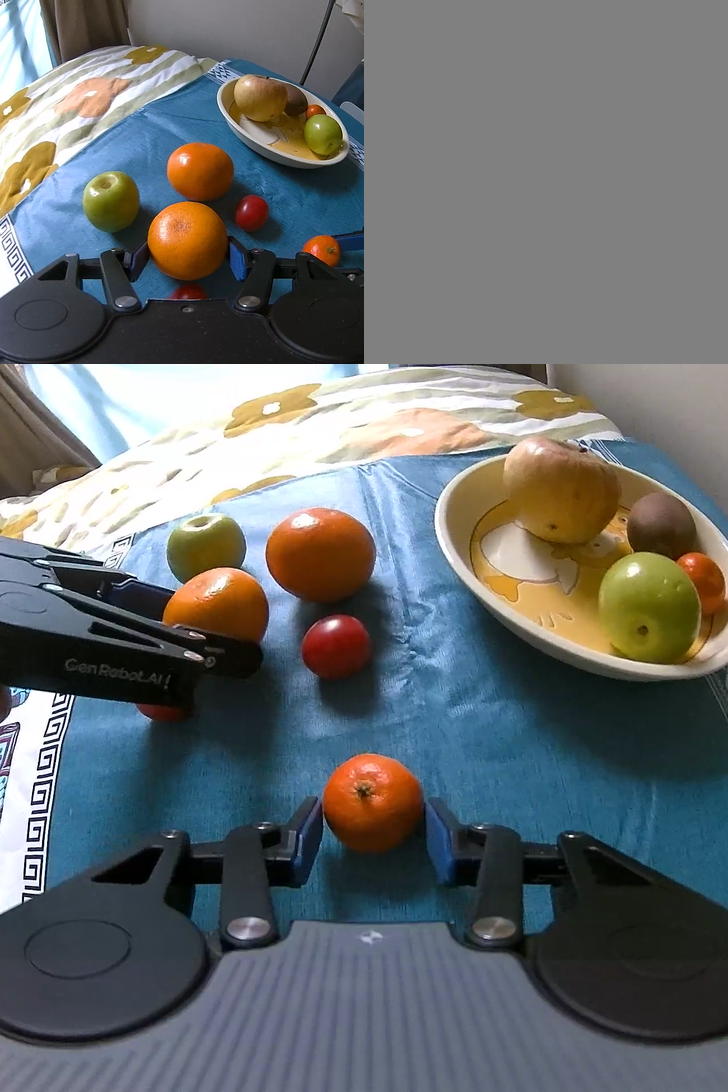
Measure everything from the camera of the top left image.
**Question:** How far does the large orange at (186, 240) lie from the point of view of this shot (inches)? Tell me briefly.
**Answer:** In this image, the depth of the large orange at (186, 240) is roughly 4.8 in.

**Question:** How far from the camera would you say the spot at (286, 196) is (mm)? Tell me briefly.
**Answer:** The spot at (286, 196) is at a depth of 203 mm.

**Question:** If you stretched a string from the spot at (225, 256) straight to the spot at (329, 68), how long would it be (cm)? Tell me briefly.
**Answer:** From the spot at (225, 256) to the spot at (329, 68) it is 90.2 cm.

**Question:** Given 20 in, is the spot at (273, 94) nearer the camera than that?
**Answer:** Yes.

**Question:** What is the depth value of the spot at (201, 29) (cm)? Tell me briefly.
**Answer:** In camera coordinates, the spot at (201, 29) has a depth of 84.8 cm.

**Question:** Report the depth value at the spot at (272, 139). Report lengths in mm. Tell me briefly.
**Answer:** Seen from the camera, the spot at (272, 139) lies at a depth of 251 mm.

